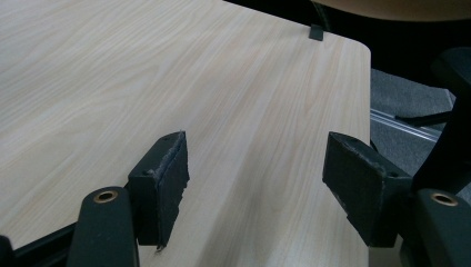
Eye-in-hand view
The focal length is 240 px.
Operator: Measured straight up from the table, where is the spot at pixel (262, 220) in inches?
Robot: Its height is 0.0 in.
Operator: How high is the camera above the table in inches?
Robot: It's 6.6 in up.
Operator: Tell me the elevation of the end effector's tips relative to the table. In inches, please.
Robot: I'd estimate 3.0 in.
